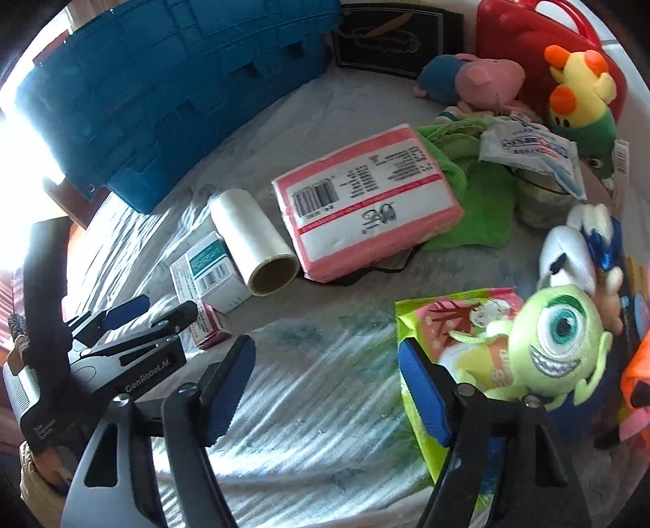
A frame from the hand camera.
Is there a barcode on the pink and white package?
Yes, there is
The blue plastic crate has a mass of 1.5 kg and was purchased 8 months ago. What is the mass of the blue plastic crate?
1.5 kg
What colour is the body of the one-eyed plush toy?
Light green
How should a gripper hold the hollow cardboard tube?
Gently, without crushing it
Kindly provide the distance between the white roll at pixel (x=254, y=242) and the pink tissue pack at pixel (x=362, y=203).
8.3 cm
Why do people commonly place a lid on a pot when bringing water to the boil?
A lid traps heat and steam, so the water boils sooner.
